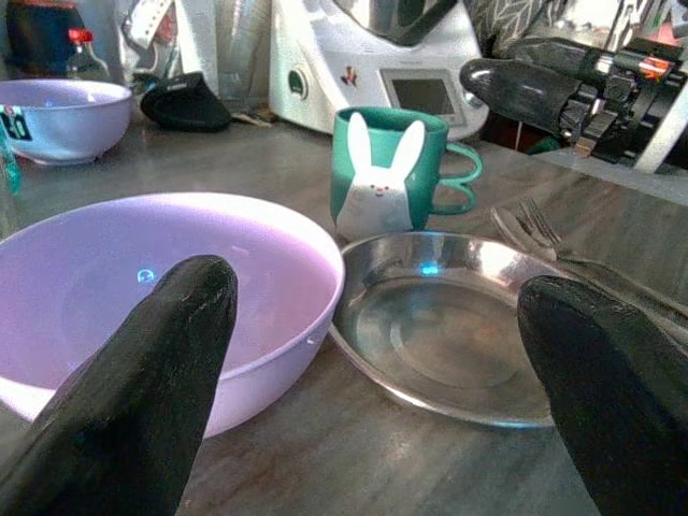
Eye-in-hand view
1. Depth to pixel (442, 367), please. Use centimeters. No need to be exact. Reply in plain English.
The camera sees pixel (442, 367) at a depth of 23 cm.
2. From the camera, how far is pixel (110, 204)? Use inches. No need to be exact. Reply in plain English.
Measured from the camera, pixel (110, 204) is 8 in away.
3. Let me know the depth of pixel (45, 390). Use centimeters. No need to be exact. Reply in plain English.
The estimated depth of pixel (45, 390) from the camera is 13 cm.
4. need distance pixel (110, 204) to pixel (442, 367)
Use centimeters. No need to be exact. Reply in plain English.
The distance of pixel (110, 204) from pixel (442, 367) is about 18 cm.
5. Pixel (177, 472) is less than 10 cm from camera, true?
yes
